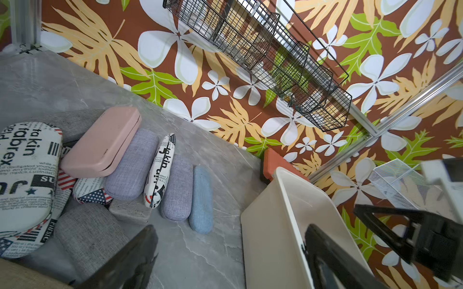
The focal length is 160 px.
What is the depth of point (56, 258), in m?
0.218
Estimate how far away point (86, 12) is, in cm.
42.3
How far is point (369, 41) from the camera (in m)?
0.518
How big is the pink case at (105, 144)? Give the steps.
Actual size ~ 15.6 cm
Endpoints: (77, 177), (136, 109)
Size in pixels = sqrt((136 - 77)**2 + (177 - 109)**2) = 90 px
